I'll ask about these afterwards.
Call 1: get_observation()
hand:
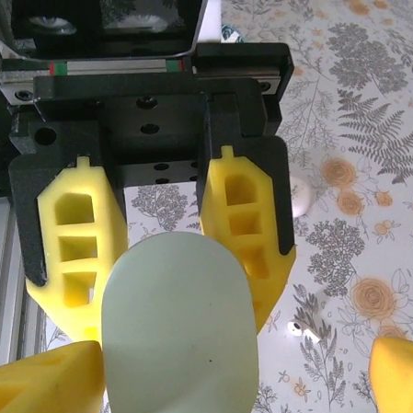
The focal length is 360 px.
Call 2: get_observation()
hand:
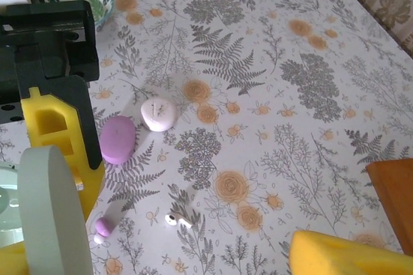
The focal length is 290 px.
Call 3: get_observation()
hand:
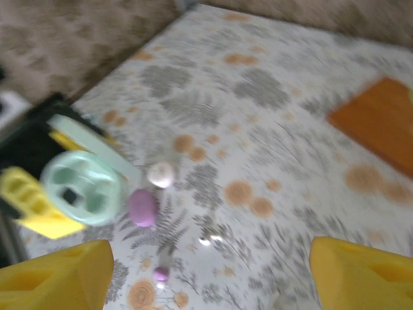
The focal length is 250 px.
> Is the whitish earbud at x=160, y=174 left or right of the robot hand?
Left
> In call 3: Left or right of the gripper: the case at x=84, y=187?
Left
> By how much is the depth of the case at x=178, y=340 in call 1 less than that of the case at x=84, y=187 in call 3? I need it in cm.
7.4 centimetres
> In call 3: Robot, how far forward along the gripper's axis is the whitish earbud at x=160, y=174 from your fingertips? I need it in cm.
Roughly 29.5 centimetres
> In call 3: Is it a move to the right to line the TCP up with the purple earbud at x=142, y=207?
No
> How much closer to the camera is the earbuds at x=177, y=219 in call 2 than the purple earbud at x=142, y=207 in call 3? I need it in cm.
5.4 centimetres
